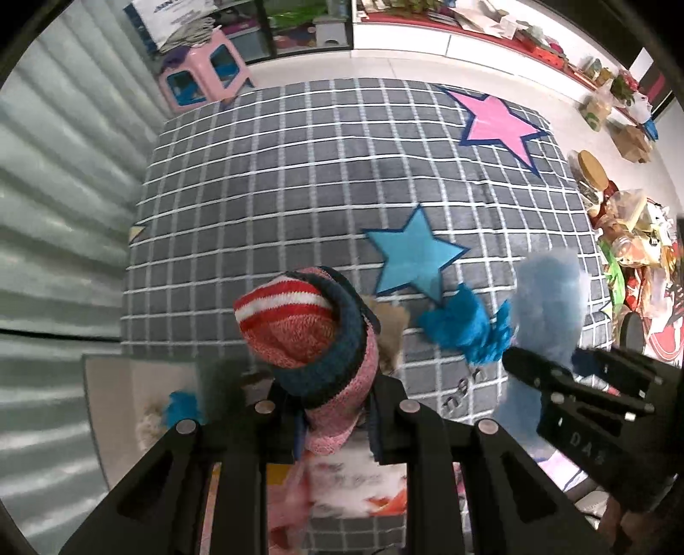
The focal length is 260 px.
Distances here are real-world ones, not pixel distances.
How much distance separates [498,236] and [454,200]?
8.0 centimetres

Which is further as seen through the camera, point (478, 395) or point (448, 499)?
point (478, 395)

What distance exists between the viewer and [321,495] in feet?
0.668

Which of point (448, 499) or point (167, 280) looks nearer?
point (448, 499)

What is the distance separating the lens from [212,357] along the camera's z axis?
29.7 cm

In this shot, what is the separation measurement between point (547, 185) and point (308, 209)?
1.311ft

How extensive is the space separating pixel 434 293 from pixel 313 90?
0.383 m

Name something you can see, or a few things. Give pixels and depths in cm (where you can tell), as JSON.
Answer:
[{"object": "blue star", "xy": [417, 257], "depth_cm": 30.7}, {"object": "rolled sock", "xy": [307, 337], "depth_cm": 8.2}, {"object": "bright blue plush", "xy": [464, 326], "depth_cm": 24.5}, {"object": "pink stool", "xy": [200, 70]}, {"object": "pink star", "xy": [497, 121], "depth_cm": 33.6}]

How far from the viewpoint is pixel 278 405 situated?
80 millimetres

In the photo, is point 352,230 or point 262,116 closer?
point 352,230

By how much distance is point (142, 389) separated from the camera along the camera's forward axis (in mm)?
288

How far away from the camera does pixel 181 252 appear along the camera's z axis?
0.324 metres

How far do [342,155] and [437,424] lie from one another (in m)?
0.353

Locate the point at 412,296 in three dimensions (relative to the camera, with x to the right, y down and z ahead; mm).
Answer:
(90, 6, 299)

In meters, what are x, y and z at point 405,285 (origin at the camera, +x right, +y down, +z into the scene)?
(0.082, -0.006, 0.301)

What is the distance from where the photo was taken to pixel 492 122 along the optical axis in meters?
0.336

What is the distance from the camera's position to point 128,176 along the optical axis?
0.747 metres

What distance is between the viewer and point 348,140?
33.9cm
